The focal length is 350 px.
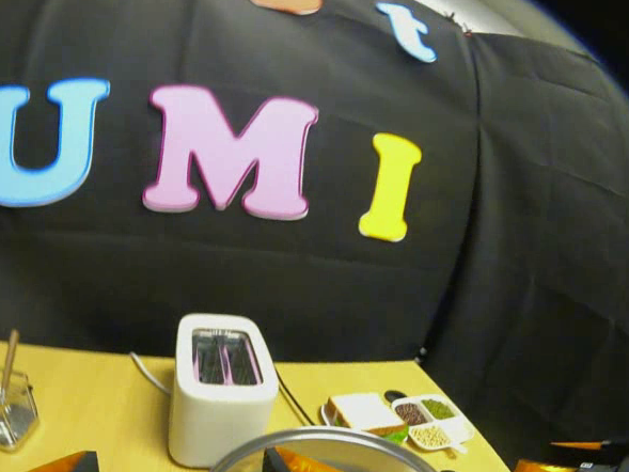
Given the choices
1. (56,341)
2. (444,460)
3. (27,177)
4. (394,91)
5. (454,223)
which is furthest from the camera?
(454,223)

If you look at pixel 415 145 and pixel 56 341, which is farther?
pixel 415 145

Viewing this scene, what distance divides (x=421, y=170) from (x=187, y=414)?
84.1 cm

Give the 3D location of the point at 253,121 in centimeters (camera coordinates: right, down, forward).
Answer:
(-10.9, -28.1, 70.3)

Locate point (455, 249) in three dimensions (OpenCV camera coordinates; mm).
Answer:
(440, 22, 997)

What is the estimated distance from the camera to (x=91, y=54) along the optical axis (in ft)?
1.775

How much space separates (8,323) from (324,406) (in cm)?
73.0

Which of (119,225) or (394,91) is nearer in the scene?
(119,225)

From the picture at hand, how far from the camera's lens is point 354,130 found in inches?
31.41

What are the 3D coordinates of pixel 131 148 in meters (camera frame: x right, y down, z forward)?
(-0.346, -0.217, 0.615)

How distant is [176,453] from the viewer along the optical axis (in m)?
0.328

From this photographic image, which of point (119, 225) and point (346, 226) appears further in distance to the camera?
point (346, 226)

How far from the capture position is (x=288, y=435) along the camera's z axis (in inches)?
12.04

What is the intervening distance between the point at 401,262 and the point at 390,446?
25.15 inches

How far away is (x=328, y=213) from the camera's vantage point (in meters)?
0.808

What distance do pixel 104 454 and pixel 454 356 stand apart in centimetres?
101.8

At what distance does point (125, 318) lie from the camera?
67.0 cm

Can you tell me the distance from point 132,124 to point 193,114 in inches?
4.96

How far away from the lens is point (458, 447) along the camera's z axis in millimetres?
473

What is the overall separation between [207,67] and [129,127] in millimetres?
228

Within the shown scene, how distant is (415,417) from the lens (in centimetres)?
54.7

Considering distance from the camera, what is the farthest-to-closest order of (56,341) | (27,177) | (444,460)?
(56,341), (27,177), (444,460)

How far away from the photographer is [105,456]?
0.308 m
